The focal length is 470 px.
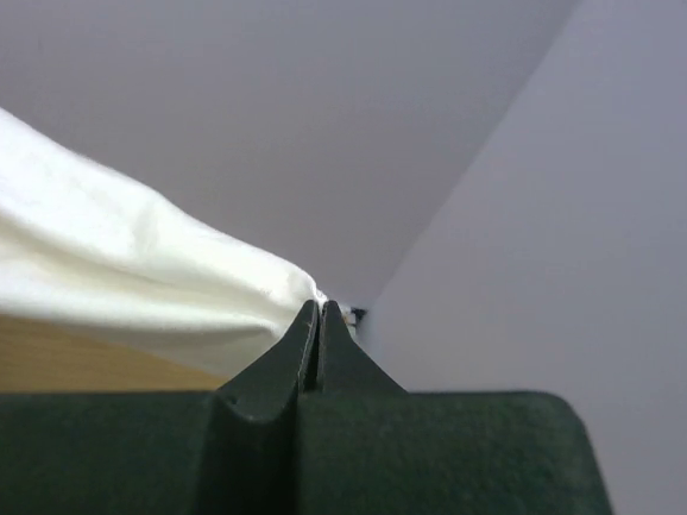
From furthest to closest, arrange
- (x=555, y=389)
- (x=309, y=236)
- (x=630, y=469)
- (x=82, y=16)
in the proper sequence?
(x=309, y=236) > (x=82, y=16) > (x=555, y=389) > (x=630, y=469)

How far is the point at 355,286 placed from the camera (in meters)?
0.81

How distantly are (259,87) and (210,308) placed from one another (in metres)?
0.41

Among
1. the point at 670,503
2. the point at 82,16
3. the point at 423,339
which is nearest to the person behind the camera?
the point at 670,503

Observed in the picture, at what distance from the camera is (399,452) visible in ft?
0.10

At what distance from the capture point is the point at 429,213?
686 millimetres

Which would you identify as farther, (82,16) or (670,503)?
(82,16)

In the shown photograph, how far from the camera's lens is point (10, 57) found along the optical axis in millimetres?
513

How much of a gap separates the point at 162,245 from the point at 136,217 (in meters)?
0.02

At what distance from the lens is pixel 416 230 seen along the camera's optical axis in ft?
2.33

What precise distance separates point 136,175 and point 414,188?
385 mm

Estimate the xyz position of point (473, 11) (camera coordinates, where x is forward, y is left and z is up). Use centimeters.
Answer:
(47.8, -13.5, 25.6)

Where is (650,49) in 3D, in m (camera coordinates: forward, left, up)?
(0.396, -0.264, 0.179)

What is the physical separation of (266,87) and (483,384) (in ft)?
1.37

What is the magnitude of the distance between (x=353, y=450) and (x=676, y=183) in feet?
1.34

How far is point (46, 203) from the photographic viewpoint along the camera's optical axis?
0.20m

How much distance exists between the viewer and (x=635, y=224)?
14.77 inches

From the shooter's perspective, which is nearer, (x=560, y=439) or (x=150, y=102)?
(x=560, y=439)

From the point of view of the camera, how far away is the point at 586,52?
467 mm

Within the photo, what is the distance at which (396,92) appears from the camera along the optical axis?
0.55 meters

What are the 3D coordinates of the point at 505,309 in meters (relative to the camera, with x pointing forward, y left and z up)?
(0.504, -0.175, -0.056)

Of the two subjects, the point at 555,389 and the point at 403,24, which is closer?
the point at 555,389

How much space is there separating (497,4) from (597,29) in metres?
0.10
